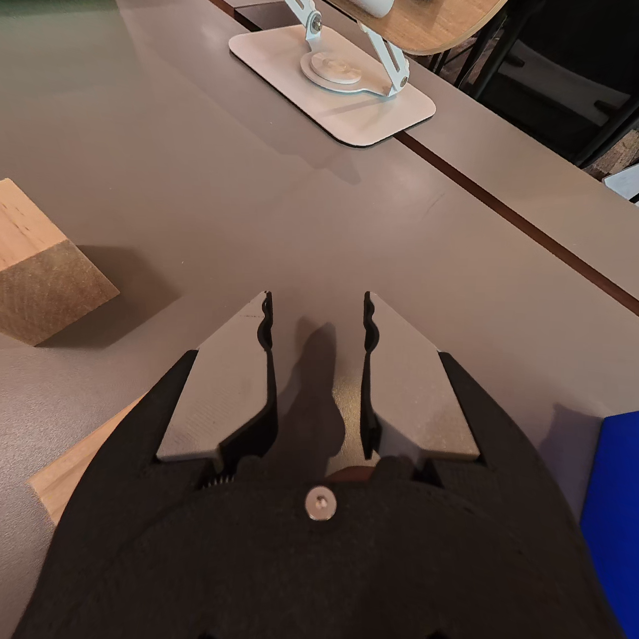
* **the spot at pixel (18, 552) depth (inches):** 4.5
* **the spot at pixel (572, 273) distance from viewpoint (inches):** 9.8
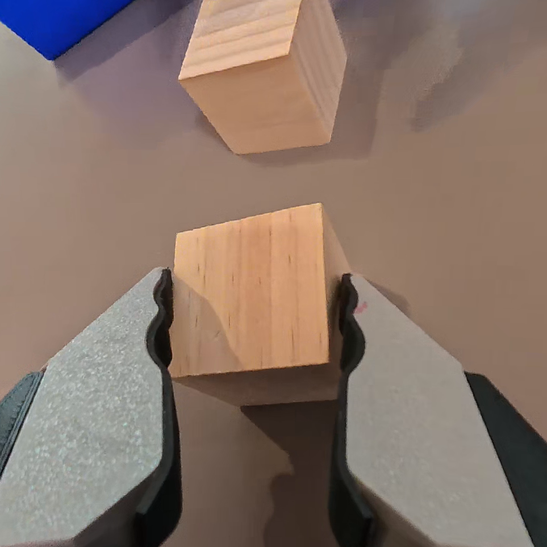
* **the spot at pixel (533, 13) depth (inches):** 7.9
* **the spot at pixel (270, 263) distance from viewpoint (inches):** 5.3
